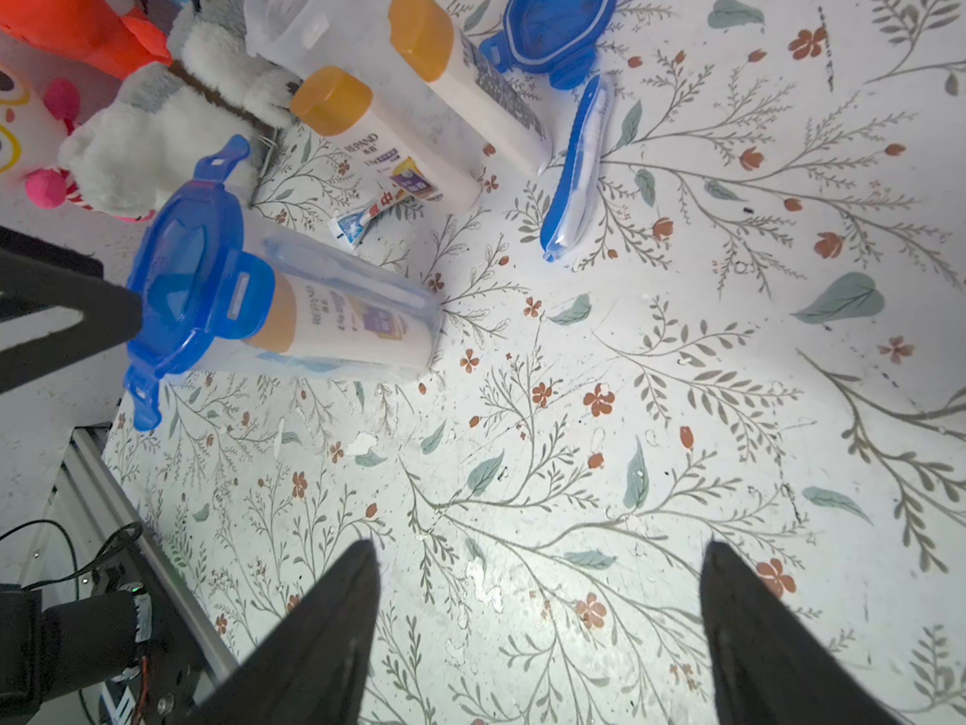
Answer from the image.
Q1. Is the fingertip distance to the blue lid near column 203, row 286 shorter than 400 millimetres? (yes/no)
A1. Yes

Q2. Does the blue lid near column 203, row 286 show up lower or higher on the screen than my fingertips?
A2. Higher

